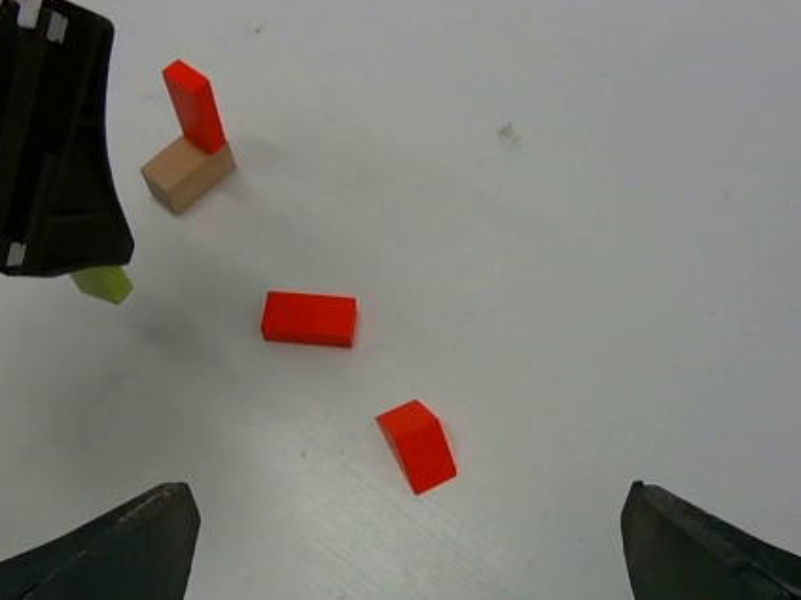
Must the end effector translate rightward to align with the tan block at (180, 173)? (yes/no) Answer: no
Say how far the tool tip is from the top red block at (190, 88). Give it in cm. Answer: 32.8
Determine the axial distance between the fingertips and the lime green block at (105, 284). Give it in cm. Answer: 20.1
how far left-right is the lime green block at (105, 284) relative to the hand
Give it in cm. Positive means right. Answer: -15.0
